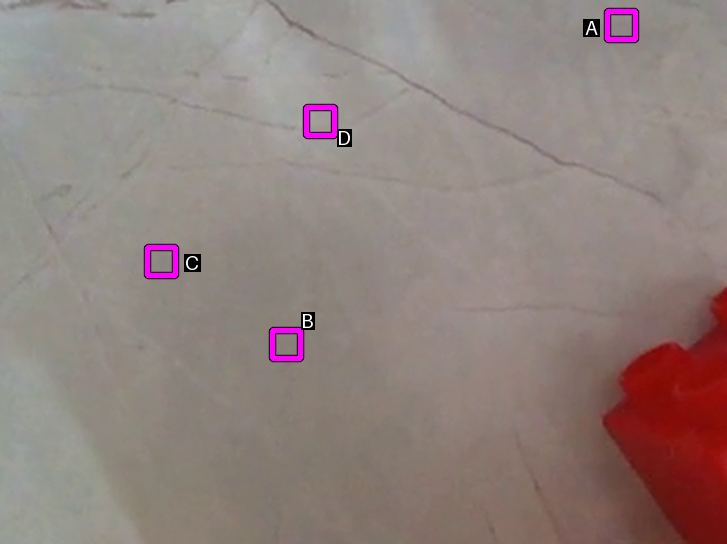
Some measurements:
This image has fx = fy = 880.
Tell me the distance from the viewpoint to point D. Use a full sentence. Point D is at a depth of 11.3 cm.
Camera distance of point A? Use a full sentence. From the lens, point A is about 11.7 cm away.
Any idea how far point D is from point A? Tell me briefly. Straight-line distance, point D to point A: 4.2 cm.
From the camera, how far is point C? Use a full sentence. From the lens, point C is about 11.0 cm away.
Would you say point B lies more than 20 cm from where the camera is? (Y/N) N
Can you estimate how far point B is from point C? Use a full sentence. The distance from point C to point B is 1.8 cm.
